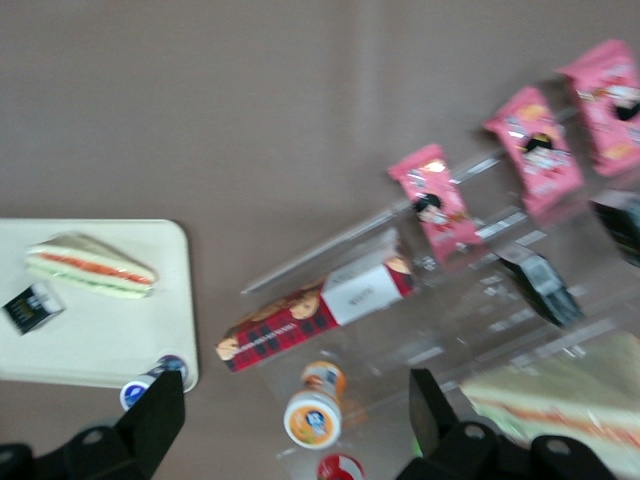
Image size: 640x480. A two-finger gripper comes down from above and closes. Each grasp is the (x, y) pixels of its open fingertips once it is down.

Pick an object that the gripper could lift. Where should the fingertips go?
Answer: [[282, 395], [353, 421]]

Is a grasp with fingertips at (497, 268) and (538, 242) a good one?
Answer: Yes

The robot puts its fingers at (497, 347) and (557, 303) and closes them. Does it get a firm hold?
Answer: No

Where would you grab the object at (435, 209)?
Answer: [[424, 249], [473, 212]]

